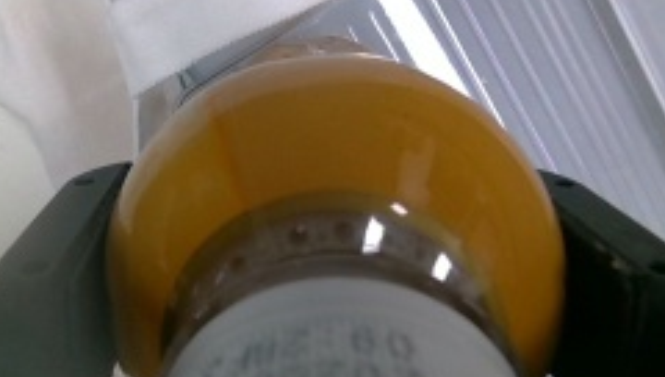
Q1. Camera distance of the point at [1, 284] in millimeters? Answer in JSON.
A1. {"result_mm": 69}

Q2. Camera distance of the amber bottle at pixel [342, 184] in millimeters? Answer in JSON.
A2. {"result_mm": 72}

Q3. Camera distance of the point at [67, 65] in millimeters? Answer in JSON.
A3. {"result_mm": 172}

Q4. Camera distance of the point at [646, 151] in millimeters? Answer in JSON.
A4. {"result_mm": 261}

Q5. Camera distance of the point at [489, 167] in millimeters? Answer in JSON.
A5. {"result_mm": 79}

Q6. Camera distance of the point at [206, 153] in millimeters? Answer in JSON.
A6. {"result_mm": 74}

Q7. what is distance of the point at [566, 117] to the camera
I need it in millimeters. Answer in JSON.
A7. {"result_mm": 255}

